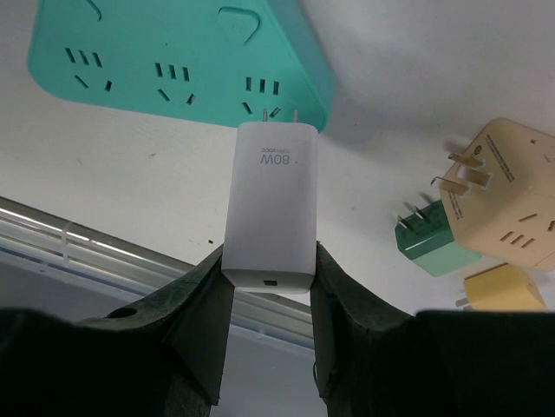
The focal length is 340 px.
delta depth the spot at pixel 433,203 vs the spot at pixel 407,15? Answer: 7.6 centimeters
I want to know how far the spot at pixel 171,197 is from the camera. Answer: 26.1 centimeters
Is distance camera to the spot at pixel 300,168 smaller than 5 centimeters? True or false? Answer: false
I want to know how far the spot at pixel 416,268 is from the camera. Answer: 28.7 centimeters
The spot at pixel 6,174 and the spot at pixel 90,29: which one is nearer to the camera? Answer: the spot at pixel 90,29
